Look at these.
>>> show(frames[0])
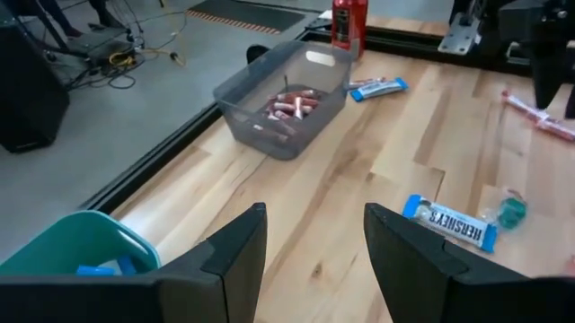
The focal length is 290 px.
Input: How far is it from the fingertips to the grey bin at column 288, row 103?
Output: 401 millimeters
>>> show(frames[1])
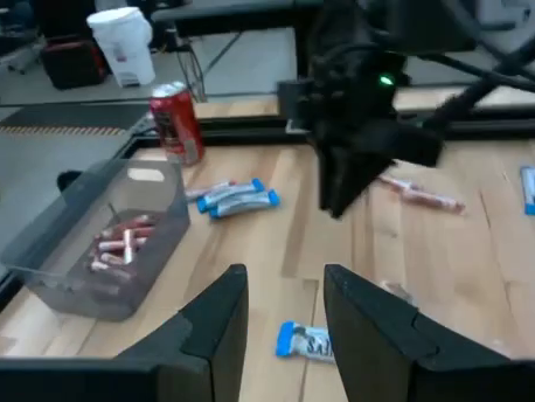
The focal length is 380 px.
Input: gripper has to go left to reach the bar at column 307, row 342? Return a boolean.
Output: false
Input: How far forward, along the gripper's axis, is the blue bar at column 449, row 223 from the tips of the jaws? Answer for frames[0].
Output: 178 millimeters
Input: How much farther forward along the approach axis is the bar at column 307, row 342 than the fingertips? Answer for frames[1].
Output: 180 millimeters
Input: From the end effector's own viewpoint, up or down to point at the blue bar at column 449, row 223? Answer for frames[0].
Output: down
